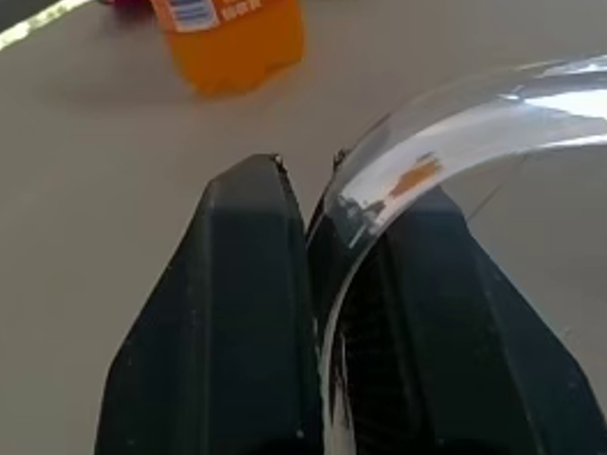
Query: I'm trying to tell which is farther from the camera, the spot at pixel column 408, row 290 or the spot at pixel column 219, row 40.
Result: the spot at pixel column 219, row 40
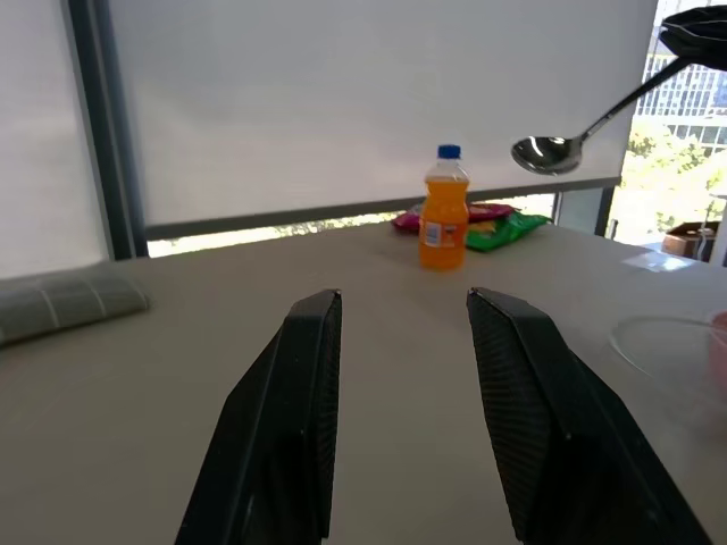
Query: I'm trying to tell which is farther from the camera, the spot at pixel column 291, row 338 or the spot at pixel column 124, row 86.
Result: the spot at pixel column 124, row 86
